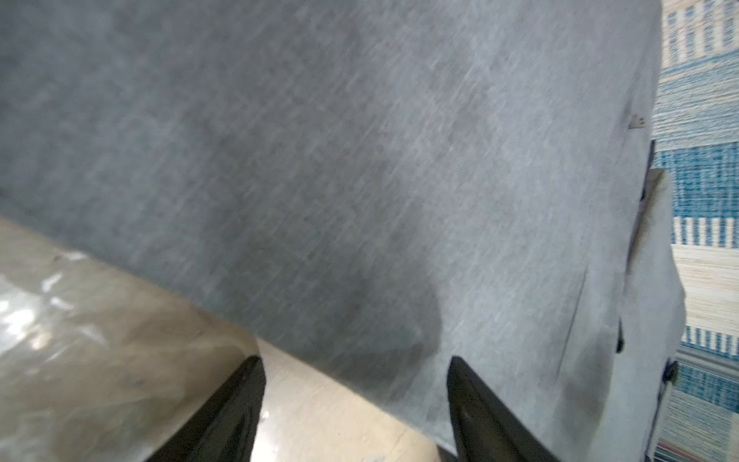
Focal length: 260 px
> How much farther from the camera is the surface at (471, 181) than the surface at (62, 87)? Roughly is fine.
5 centimetres
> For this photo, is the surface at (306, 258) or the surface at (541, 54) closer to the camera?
the surface at (306, 258)
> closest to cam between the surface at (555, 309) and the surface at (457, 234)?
the surface at (457, 234)
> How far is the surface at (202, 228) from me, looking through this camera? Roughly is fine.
7 centimetres
